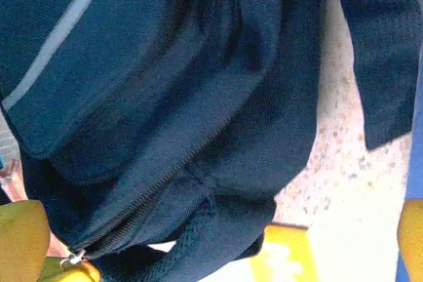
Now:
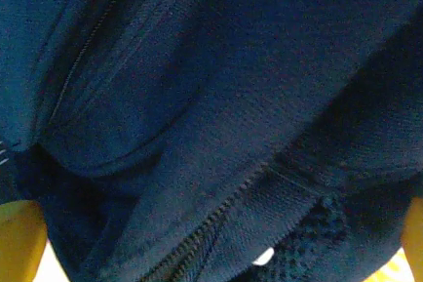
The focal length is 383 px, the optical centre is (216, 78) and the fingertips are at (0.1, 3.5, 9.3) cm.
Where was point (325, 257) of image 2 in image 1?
[206, 225]
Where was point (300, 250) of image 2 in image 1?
[196, 222]
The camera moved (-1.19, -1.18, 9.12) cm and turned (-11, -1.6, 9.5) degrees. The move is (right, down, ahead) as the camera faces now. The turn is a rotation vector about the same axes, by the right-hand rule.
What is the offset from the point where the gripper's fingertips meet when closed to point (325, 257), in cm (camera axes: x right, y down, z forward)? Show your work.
Same point in image 1: (206, 225)
Lens distortion: small
With the camera's turn undone = (206, 225) rotated by (11, 1.6, -9.5) degrees = (234, 145)
Disparity in y = 145 - 257 = -112 px
Pixels from centre = 145 - 78 = 67 px
Depth = (focal length · move down - pixels from centre · move ahead) / disparity = (383 · (-1.18) - 67 · 9.12) / (-112) = (-451.94 - 611.04) / (-112) = -1062.98 / (-112) = 9.5 cm
Right of the camera = (x - centre x) · depth / focal length = (325 - 216) · 9.5 / 383 = 2.7 cm
Down from the camera = (y - centre y) · depth / focal length = (257 - 78) · 9.5 / 383 = 4.4 cm
Offset = (right, down, depth) - fingertips = (2.7, 4.4, 9.5) - (0.1, 3.5, 9.3) = (2.6, 0.9, 0.2) cm
Between the fingers? maybe
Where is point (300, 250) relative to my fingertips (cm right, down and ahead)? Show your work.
Same point in image 1: (196, 222)
Lens distortion: small
With the camera's turn undone = (196, 222) rotated by (11, 1.6, -9.5) degrees = (224, 143)
Disparity in y = 143 - 250 = -107 px
Pixels from centre = 143 - 78 = 65 px
Depth = (focal length · move down - pixels from centre · move ahead) / disparity = (383 · (-1.18) - 65 · 9.12) / (-107) = (-451.94 - 592.8) / (-107) = -1044.74 / (-107) = 9.8 cm
Right of the camera = (x - centre x) · depth / focal length = (300 - 216) · 9.8 / 383 = 2.1 cm
Down from the camera = (y - centre y) · depth / focal length = (250 - 78) · 9.8 / 383 = 4.4 cm
Offset = (right, down, depth) - fingertips = (2.1, 4.4, 9.8) - (0.1, 3.5, 9.3) = (2.0, 0.9, 0.5) cm
Between the fingers? maybe
